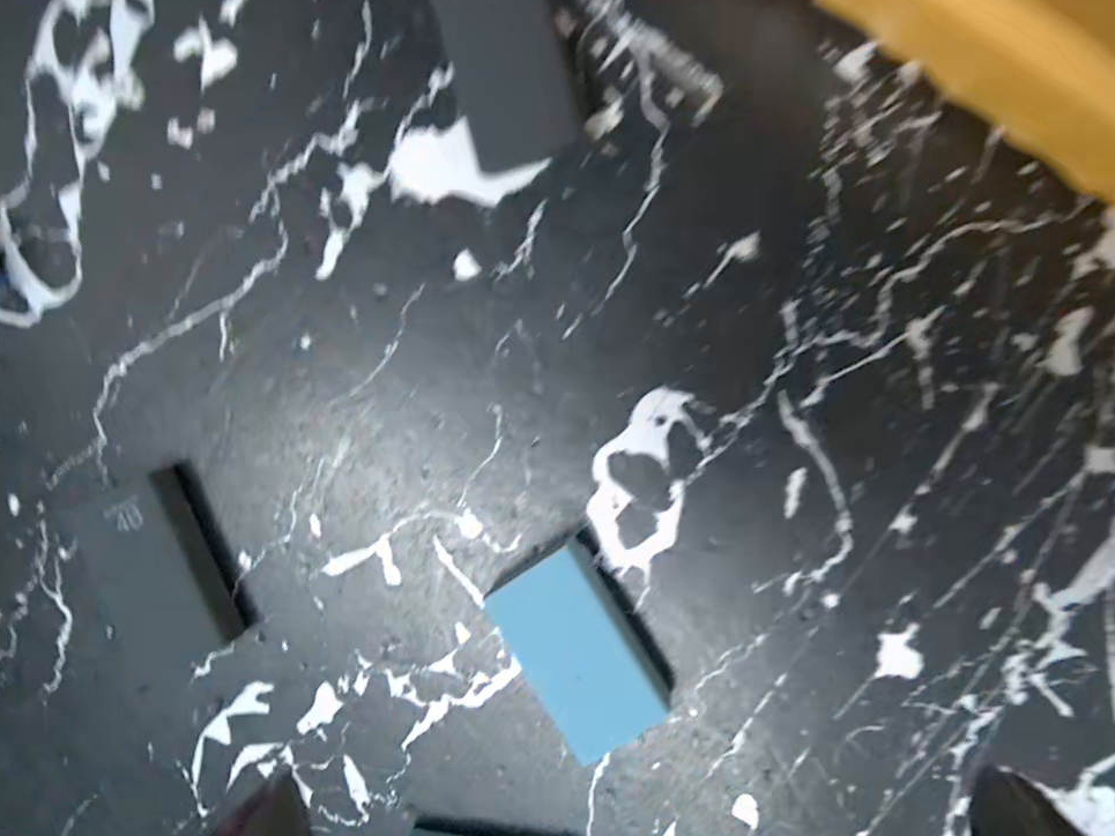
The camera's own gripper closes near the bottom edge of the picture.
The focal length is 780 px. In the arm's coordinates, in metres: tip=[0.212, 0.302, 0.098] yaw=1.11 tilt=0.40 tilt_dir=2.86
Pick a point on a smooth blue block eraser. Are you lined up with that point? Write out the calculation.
Smooth blue block eraser: at (599, 685)
Where the gripper would land: (683, 574)
Error right in the picture: about -0.019 m
Error up in the picture: about -0.022 m
Picture right, in the arm's axes = (cos(yaw), sin(yaw)) = (cos(1.11), sin(1.11)) = (0.445, 0.896)
Picture up, in the arm's axes = (-sin(yaw), cos(yaw)) = (-0.896, 0.445)
Move = error right * picture right + error up * picture up = -0.019 * (0.445, 0.896) + (-0.022) * (-0.896, 0.445) = (0.011, -0.027) m
Goal = tip + move = (0.212, 0.302) + (0.011, -0.027) = (0.223, 0.275) m
Length of the move = sqrt(0.011^2 + (-0.027)^2) = 0.029 m
Lined up (within 0.02 m)? 0.029 >= 0.02, so no
